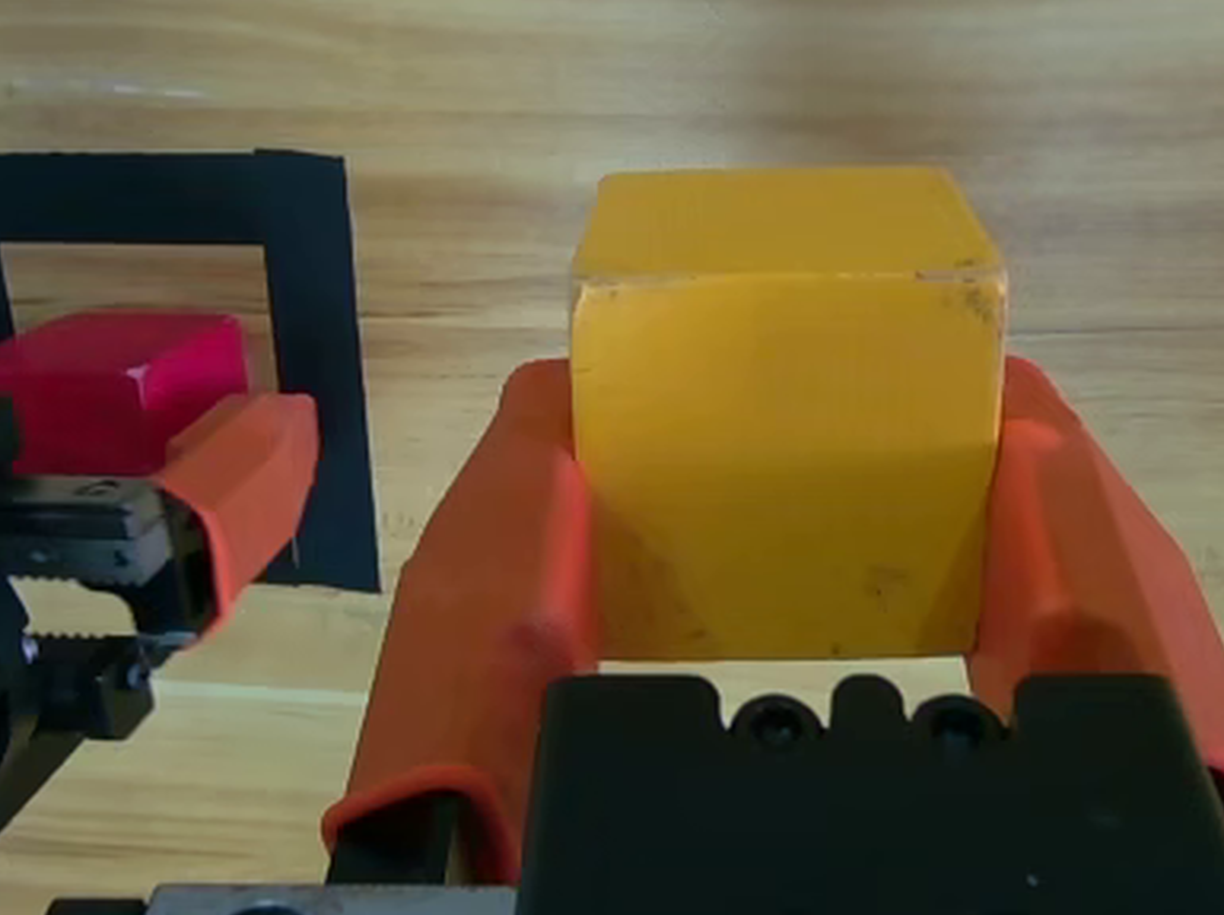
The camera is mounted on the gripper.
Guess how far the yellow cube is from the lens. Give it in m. That's 0.117 m.
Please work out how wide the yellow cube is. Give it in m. My estimate is 0.040 m.
